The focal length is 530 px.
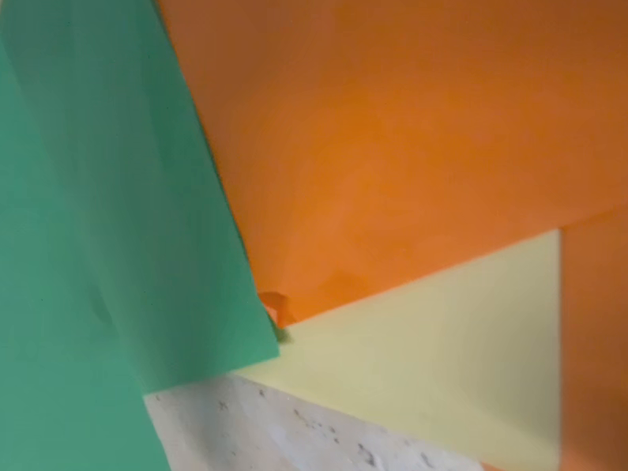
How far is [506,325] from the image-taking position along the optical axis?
11.1cm

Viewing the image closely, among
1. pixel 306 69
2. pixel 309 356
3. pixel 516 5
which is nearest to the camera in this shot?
pixel 516 5

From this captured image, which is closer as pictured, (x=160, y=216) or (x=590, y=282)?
(x=590, y=282)

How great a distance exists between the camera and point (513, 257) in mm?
107

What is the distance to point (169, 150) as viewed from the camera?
166mm

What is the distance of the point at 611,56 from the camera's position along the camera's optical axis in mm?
92

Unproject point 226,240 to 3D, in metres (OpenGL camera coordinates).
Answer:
(-0.027, -0.002, -0.158)

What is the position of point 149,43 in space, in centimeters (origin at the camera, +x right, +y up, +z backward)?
(-5.1, 5.5, -16.0)

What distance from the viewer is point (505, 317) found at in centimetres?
11.0

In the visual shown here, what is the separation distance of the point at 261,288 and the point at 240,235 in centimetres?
1.6

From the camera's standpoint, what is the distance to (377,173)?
120mm

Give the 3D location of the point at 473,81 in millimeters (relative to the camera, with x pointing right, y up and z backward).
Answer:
(26, 24, -105)

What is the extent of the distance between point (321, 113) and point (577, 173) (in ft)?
0.167

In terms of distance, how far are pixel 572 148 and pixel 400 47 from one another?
1.35 inches

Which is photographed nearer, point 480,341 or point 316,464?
point 480,341

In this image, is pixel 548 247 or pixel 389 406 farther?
pixel 389 406

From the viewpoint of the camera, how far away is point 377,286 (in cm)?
12.7

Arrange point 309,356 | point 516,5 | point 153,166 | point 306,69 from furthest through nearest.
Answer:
point 153,166 > point 309,356 > point 306,69 > point 516,5

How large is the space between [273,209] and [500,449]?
72 mm

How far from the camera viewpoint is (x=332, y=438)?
0.149m

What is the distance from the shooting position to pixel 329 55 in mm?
122

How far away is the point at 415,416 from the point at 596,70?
2.86 inches

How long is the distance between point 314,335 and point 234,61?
0.231 feet
